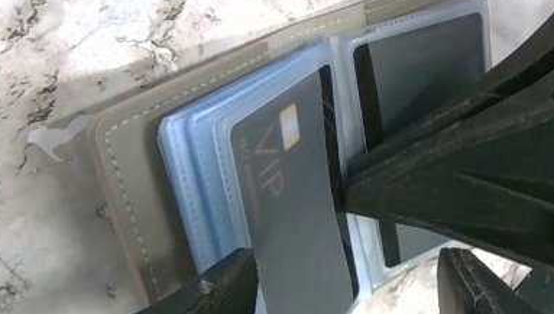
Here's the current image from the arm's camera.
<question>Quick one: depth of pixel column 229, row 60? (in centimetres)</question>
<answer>17.8 centimetres</answer>
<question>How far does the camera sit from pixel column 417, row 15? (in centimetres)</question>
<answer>20.5 centimetres</answer>
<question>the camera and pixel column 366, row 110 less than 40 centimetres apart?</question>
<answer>yes</answer>
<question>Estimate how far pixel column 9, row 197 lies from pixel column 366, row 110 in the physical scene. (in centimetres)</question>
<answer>10.7 centimetres</answer>
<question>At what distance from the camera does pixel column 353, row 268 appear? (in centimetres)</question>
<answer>21.4 centimetres</answer>
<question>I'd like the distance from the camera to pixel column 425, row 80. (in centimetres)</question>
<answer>21.2 centimetres</answer>
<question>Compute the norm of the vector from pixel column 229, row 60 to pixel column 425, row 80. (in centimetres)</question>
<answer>7.2 centimetres</answer>
